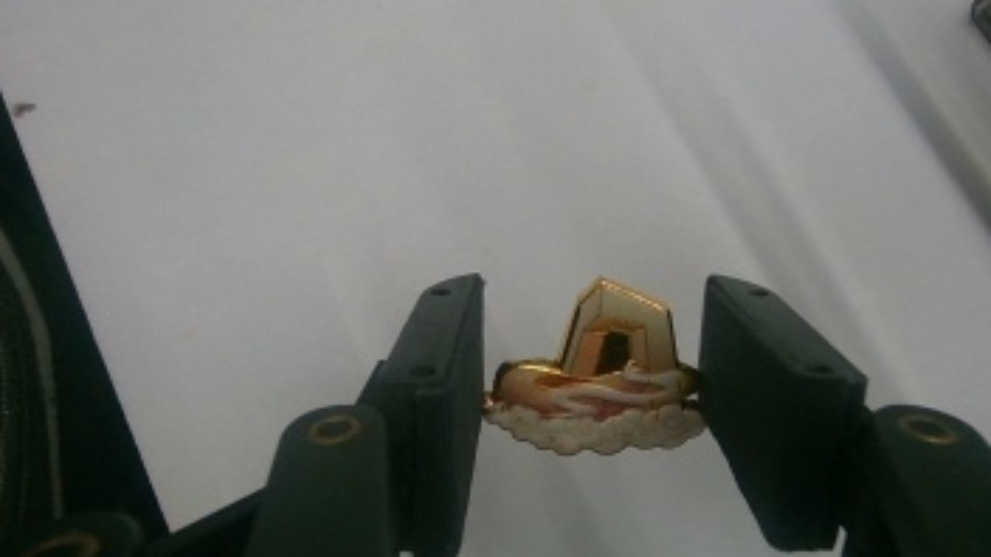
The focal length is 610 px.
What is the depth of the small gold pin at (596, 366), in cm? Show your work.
True size ≈ 2.8 cm
Edges: (496, 376), (676, 359)
Size in the image = √((676 − 496)² + (376 − 359)²) = 181 px
Distance from the camera = focal length × true size ÷ size in the image = 610 × 2.8 ÷ 181 = 9.4 cm
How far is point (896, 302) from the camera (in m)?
0.169
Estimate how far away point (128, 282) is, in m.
0.148
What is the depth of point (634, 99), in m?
0.176
